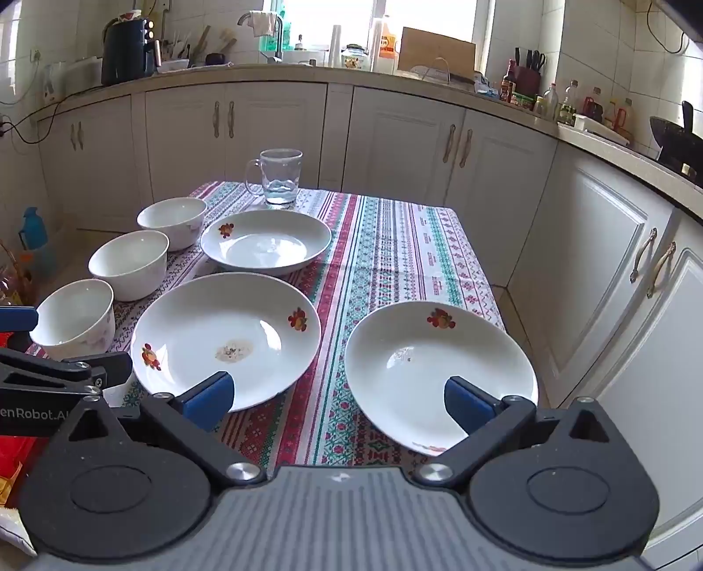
Query: How far from the camera would you say the point at column 502, row 383 is? No need to be exact.
Result: About 29 centimeters.
Query: Please tell me the depth of the point at column 434, row 225 as seen from the camera. No need to be exact.
Result: About 59 centimeters.
Query: Give the depth of the point at column 342, row 506 relative to the camera. No need to be exact.
Result: About 5 centimeters from the camera.
Query: From the camera, how far is the point at column 446, row 243? No need to be exact.
Result: I'd estimate 54 centimeters.
Query: Which has the lower depth value, the point at column 509, row 301 or the point at column 533, row 140?
Result: the point at column 533, row 140
Query: In this image, is the point at column 589, row 377 over 100 centimeters away from the camera? Return a boolean.
Result: false
